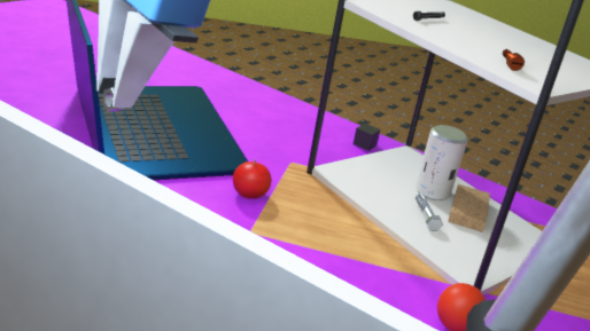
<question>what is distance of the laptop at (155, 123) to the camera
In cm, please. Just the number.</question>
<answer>121.9</answer>
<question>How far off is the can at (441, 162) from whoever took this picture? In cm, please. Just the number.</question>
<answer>108.3</answer>
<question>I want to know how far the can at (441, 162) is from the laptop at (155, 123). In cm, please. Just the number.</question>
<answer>52.6</answer>
